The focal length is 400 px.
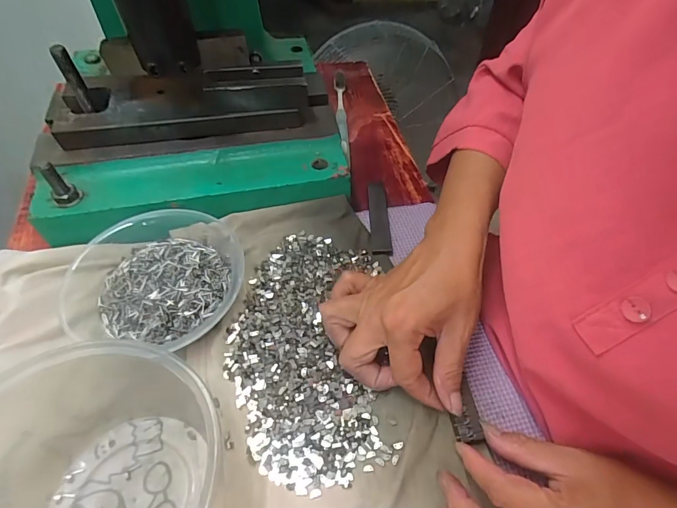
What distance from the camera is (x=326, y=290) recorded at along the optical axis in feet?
1.073

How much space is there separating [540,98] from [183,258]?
286mm

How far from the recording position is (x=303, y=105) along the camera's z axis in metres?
0.405

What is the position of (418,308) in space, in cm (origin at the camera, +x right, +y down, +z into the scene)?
(5.2, 3.5, 25.2)

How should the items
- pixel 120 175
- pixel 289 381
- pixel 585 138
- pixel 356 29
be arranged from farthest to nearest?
pixel 356 29, pixel 120 175, pixel 289 381, pixel 585 138

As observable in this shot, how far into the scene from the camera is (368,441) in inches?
10.68

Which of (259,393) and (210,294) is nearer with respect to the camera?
(259,393)

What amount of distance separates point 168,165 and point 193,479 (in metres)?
0.246

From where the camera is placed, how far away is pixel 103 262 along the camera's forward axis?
0.358 metres

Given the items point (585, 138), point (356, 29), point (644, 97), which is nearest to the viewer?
point (644, 97)

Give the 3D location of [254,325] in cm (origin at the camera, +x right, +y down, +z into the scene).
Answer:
(-6.4, 5.5, 31.7)

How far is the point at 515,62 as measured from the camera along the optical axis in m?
0.312

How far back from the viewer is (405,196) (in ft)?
1.409

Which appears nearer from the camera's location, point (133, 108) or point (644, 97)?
point (644, 97)

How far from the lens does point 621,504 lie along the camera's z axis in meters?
0.204

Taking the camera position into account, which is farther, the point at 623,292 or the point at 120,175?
the point at 120,175

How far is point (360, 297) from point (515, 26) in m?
1.588

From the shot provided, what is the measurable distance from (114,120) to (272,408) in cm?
27.2

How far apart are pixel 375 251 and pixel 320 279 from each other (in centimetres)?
6.2

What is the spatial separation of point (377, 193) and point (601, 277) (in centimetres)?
25.2

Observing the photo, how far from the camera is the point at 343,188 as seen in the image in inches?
14.92

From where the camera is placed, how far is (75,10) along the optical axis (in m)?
0.560

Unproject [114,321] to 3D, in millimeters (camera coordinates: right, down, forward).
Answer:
(-162, 49, 312)
